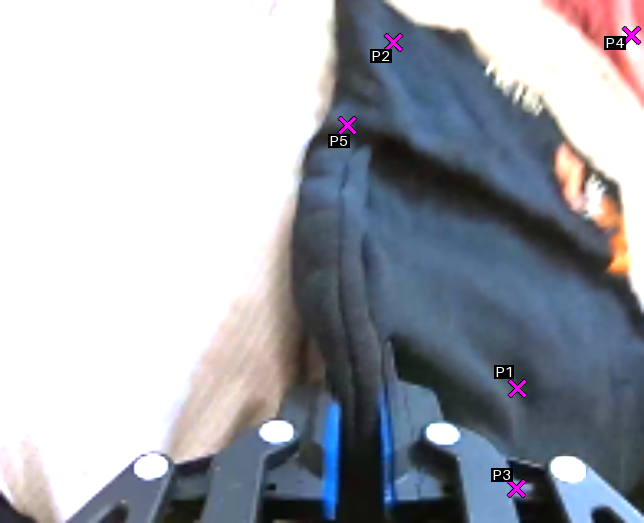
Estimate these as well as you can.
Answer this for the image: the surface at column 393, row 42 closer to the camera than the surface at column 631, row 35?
yes
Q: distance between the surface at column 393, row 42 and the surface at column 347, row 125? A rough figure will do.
It's about 10 centimetres.
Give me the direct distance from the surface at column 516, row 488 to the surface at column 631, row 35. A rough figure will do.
I get 86 centimetres.
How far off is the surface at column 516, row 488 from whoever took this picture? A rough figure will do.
Estimated at 6 centimetres.
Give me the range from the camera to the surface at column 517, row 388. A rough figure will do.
It's roughly 20 centimetres from the lens.
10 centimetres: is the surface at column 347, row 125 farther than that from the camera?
yes
